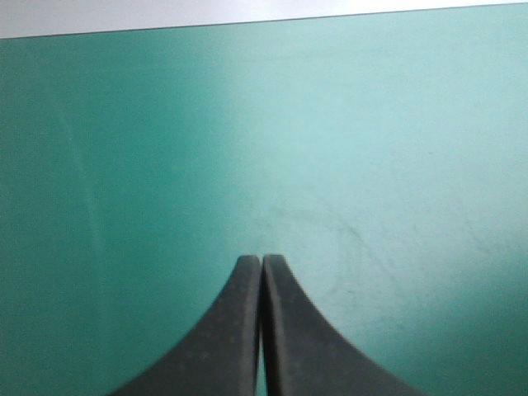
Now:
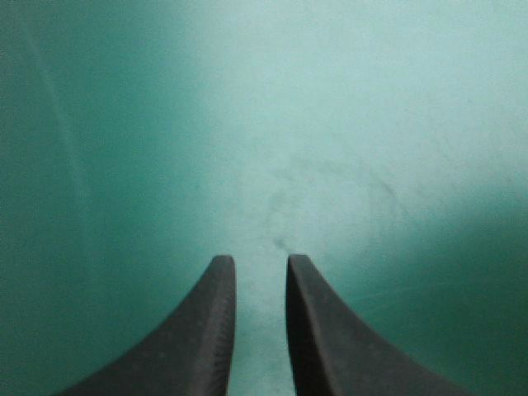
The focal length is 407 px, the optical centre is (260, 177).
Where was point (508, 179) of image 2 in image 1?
[467, 222]
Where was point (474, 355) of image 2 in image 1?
[435, 385]
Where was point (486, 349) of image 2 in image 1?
[446, 379]
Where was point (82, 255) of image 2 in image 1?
[94, 293]
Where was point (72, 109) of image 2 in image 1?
[93, 174]
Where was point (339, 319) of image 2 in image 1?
on the gripper
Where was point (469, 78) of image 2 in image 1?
[430, 134]
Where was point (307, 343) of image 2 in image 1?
on the gripper
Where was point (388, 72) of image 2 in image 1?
[357, 132]
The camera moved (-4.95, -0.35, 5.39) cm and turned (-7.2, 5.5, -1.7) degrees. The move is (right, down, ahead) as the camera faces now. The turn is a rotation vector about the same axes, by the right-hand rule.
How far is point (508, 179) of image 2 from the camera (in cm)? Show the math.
Match in image 1: (467, 222)
Lens distortion: small
With the camera's turn undone = (467, 222) rotated by (7.2, -5.5, 1.7) degrees = (418, 175)
Shift in x = 418 - 508 = -90 px
Pixels from centre = 418 - 260 = 158 px
Depth = (focal length * move right - pixels from centre * move ahead) / shift = (407 * (-4.95) - 158 * 5.39) / (-90) = (-2014.65 - 851.62) / (-90) = -2866.27 / (-90) = 31.8 cm
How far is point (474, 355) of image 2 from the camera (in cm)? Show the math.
Match in image 1: (435, 385)
Lens distortion: small
With the camera's turn undone = (435, 385) rotated by (7.2, -5.5, 1.7) degrees = (378, 322)
Shift in x = 378 - 474 = -96 px
Pixels from centre = 378 - 260 = 118 px
Depth = (focal length * move right - pixels from centre * move ahead) / shift = (407 * (-4.95) - 118 * 5.39) / (-96) = (-2014.65 - 636.02) / (-96) = -2650.67 / (-96) = 27.6 cm
